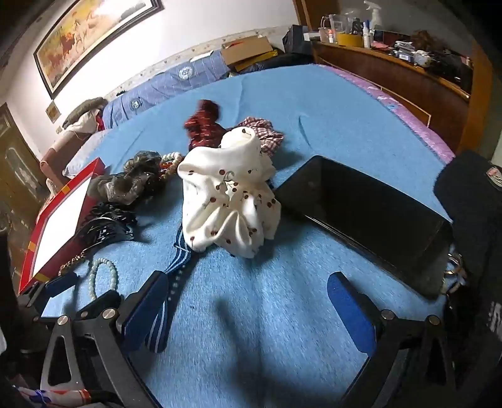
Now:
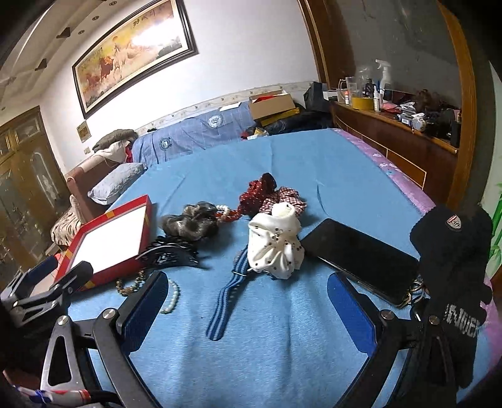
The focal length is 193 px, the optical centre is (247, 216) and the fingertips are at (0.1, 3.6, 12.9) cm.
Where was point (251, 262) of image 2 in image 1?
[185, 234]
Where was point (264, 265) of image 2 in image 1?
[204, 239]
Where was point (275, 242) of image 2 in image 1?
[224, 196]
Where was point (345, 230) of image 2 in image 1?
[340, 171]
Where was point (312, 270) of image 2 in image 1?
[296, 237]
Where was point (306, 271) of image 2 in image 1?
[285, 241]
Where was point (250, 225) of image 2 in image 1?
[181, 170]
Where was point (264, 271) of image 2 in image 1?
[216, 243]
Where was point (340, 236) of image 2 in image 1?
[333, 180]
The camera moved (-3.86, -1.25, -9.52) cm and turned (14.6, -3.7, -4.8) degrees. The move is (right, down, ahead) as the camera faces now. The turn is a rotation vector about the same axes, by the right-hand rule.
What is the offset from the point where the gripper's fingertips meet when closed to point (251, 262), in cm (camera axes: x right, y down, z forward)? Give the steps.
Same point in image 1: (185, 234)
Lens distortion: small
Without the rotation = (185, 234) rotated by (-14.6, 3.7, 4.8) degrees = (192, 280)
Parallax in x = 192 - 251 = -59 px
Pixels from centre = 192 - 247 = -55 px
Depth = (focal length * move right - pixels from centre * move ahead) / parallax = (193 * (-3.86) - (-55) * (-9.52)) / (-59) = (-744.98 - 523.6) / (-59) = -1268.58 / (-59) = 21.5 cm
Right of the camera = (x - centre x) * depth / focal length = (251 - 247) * 21.5 / 193 = 0.4 cm
Down from the camera = (y - centre y) * depth / focal length = (262 - 216) * 21.5 / 193 = 5.1 cm
From the fingertips = (right, down, depth) - fingertips = (0.4, 5.1, 21.5) - (0.1, 3.6, 12.9) = (0.3, 1.5, 8.6) cm
Would the fingertips close on that exact spot? no
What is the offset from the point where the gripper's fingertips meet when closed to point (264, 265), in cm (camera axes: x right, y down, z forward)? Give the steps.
Same point in image 1: (204, 239)
Lens distortion: small
Without the rotation = (204, 239) rotated by (-14.6, 3.7, 4.8) degrees = (211, 287)
Parallax in x = 211 - 264 = -53 px
Pixels from centre = 211 - 247 = -36 px
Depth = (focal length * move right - pixels from centre * move ahead) / parallax = (193 * (-3.86) - (-36) * (-9.52)) / (-53) = (-744.98 - 342.72) / (-53) = -1087.7 / (-53) = 20.5 cm
Right of the camera: about 1.8 cm
Down from the camera: about 5.4 cm
From the fingertips = (right, down, depth) - fingertips = (1.8, 5.4, 20.5) - (0.1, 3.6, 12.9) = (1.7, 1.8, 7.6) cm
Would the fingertips close on that exact spot? no
